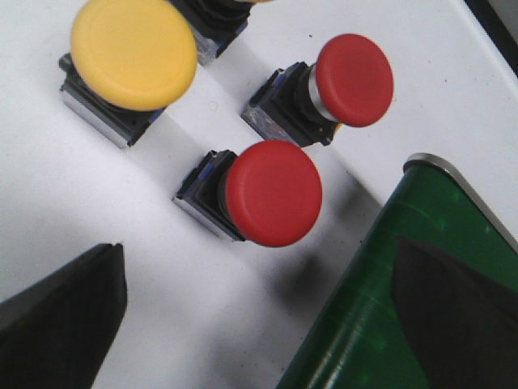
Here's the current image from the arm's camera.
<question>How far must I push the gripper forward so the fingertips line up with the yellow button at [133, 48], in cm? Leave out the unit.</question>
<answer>3.4</answer>
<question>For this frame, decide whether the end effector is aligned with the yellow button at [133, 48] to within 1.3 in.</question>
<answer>No</answer>
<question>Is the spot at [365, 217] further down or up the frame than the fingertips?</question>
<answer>Up</answer>
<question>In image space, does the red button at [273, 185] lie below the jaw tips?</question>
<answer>No</answer>
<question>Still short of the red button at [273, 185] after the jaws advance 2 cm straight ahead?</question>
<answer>Yes</answer>
